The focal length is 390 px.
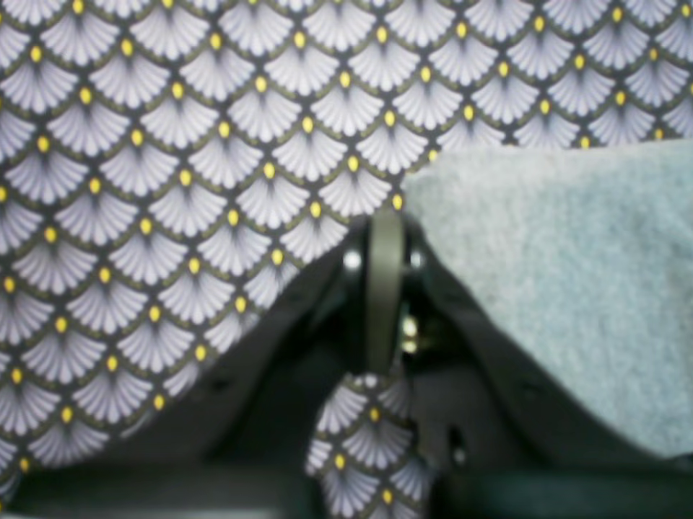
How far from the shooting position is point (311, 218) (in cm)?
18.0

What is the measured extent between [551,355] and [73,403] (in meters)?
0.20

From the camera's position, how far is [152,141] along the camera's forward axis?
18.1 cm

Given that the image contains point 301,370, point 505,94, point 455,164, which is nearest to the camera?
point 301,370

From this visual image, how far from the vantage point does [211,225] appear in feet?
0.59

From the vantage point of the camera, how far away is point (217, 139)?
0.18m

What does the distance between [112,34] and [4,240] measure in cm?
10.3

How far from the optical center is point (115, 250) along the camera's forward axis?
0.18m

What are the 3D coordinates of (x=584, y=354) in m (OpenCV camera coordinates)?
(0.094, 0.037, 0.147)

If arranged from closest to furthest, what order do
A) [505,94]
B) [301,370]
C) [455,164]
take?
[301,370] < [455,164] < [505,94]

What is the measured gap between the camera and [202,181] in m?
0.18

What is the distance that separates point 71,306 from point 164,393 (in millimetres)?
56

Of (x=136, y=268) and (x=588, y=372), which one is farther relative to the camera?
(x=136, y=268)

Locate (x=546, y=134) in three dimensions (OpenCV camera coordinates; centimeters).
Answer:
(9.6, -6.0, 18.0)

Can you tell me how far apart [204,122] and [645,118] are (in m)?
0.21

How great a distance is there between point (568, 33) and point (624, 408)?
0.564ft

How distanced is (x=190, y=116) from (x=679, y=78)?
234mm

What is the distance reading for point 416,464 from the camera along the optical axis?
0.18m

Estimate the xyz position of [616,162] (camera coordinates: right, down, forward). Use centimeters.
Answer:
(10.4, -3.7, 14.3)

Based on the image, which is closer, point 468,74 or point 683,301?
point 683,301

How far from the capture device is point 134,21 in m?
0.18

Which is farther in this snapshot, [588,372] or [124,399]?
[124,399]

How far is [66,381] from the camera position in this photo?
0.18 meters
